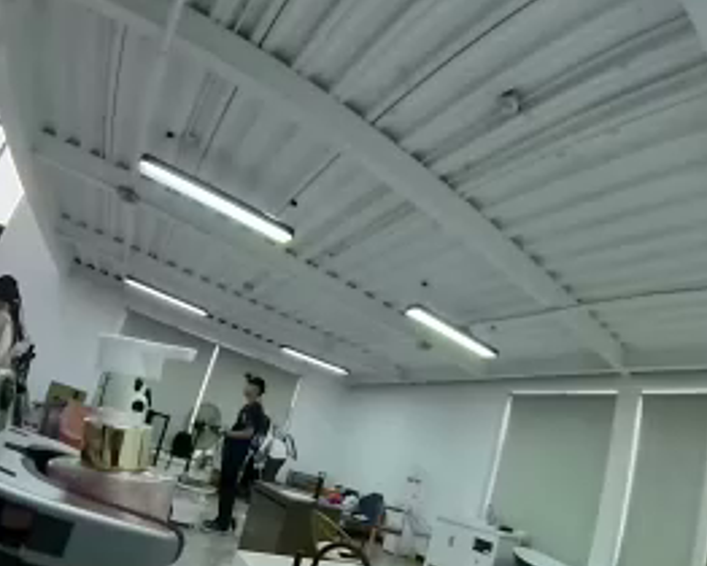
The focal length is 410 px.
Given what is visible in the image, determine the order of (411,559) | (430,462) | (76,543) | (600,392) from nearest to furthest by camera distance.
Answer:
(76,543) → (600,392) → (411,559) → (430,462)

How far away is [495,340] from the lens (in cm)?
438.7

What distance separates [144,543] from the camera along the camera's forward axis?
0.16 meters

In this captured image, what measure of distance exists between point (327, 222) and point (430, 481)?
3637 mm

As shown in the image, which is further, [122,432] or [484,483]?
[484,483]

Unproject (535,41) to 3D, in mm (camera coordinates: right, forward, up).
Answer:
(723, 1584, 1060)

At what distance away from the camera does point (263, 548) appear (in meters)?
2.62

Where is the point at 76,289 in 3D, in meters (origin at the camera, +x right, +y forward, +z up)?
(-4.060, 5.595, 0.074)

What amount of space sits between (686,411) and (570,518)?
64.80 inches

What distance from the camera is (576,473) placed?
3.58 meters

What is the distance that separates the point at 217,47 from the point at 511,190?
1.76 meters

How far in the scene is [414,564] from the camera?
4107mm

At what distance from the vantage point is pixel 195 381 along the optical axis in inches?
223.24

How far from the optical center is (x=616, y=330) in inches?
130.47

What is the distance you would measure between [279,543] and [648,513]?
3385 millimetres

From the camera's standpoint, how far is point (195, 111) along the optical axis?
2602mm

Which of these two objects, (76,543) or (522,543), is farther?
(522,543)

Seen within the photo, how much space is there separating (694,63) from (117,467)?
2108 mm

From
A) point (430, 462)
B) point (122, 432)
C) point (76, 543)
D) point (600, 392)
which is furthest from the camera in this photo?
point (430, 462)

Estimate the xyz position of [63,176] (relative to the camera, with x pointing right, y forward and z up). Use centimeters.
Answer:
(-285.2, 376.4, 117.1)

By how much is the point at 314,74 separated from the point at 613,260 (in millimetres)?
2239

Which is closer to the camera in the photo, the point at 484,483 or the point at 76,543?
the point at 76,543

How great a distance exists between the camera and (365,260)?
374.0 centimetres
